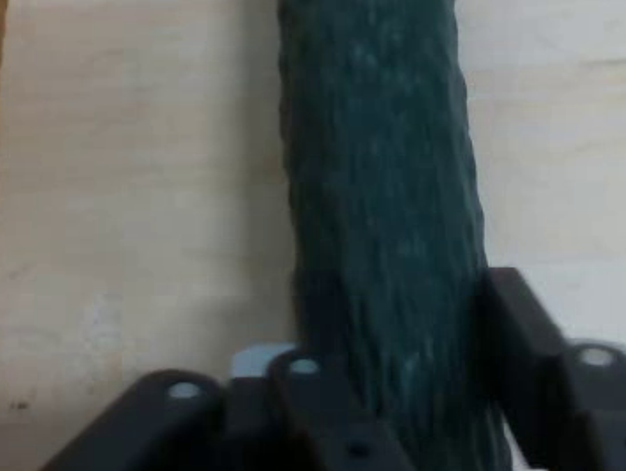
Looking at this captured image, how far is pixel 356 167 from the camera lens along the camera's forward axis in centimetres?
19.1

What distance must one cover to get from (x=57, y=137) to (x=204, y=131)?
1.39 inches

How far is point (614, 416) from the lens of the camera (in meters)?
0.127

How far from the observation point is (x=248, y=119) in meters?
0.256

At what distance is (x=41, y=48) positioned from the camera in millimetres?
259

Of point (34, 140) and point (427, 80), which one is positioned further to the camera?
point (34, 140)

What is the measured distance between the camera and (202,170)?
25.2cm

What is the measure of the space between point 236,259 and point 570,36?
0.323 ft

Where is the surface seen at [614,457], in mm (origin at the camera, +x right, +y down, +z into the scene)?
(32, 24, 118)

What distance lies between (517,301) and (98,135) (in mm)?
120

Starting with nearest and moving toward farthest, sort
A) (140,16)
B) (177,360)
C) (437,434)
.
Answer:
(437,434)
(177,360)
(140,16)

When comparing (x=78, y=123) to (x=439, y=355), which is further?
(x=78, y=123)

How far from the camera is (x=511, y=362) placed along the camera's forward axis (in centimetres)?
16.9

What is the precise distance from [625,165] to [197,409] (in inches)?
5.95

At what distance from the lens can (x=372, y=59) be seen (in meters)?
0.199

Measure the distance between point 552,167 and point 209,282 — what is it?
0.085 metres

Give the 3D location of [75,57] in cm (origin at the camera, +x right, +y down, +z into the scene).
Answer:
(-5.8, -4.4, 25.8)

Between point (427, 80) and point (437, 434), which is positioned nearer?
point (437, 434)

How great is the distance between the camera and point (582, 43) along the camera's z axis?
0.868 ft

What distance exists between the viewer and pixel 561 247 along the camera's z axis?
25.0 cm

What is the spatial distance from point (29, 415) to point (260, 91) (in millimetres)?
93

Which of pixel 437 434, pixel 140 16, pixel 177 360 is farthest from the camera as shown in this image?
pixel 140 16

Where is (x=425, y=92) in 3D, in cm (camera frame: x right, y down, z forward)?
(2.1, -2.6, 20.0)
